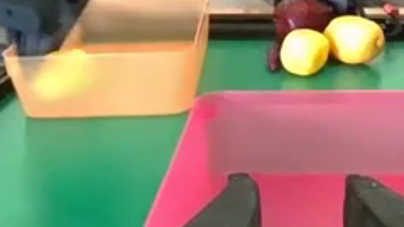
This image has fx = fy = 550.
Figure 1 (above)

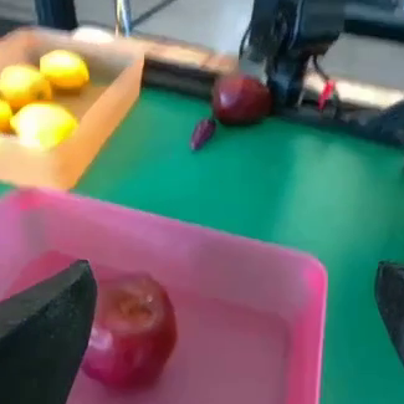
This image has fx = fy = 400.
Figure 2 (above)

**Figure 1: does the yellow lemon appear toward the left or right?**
Right

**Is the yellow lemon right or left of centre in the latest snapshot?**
Left

